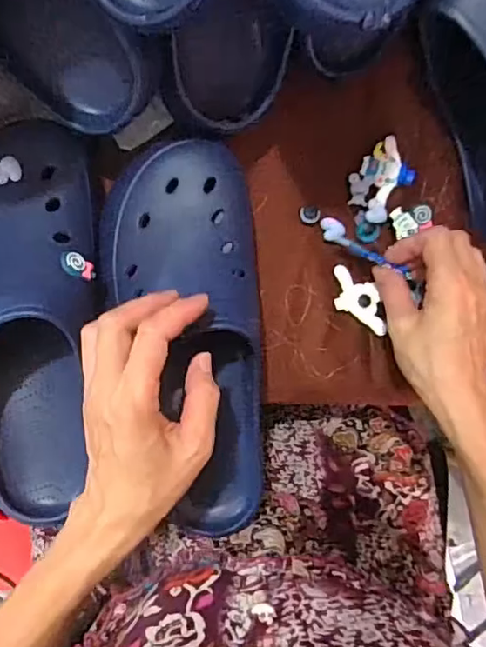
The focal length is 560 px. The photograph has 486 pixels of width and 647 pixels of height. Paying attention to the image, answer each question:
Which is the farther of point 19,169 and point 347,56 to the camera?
point 347,56

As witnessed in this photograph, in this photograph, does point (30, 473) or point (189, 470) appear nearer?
point (189, 470)

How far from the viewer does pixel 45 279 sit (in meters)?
0.36

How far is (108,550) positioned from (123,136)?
322mm

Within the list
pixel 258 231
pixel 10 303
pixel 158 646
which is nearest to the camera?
pixel 158 646

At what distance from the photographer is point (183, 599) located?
0.30m

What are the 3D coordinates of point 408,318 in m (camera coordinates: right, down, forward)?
(0.117, -0.002, 0.414)

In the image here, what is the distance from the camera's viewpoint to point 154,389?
0.30 m

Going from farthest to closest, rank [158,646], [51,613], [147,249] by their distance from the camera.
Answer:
1. [147,249]
2. [51,613]
3. [158,646]

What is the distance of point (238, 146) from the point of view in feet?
1.55

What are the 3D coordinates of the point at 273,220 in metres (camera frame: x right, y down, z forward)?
(0.024, -0.084, 0.471)

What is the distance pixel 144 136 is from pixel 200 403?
250 mm

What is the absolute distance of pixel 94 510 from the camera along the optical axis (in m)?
0.31

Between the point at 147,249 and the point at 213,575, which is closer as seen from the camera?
the point at 213,575

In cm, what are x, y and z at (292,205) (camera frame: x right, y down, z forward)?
(3.8, -9.5, 47.1)

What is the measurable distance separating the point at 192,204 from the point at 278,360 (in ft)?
0.48

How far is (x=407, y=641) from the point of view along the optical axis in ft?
0.96

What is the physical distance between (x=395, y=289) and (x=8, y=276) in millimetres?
280

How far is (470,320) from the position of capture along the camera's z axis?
1.291ft

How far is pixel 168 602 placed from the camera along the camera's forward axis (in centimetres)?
30.1

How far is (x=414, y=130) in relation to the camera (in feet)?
1.60

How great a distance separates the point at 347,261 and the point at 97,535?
288 mm

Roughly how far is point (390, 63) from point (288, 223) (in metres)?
0.16
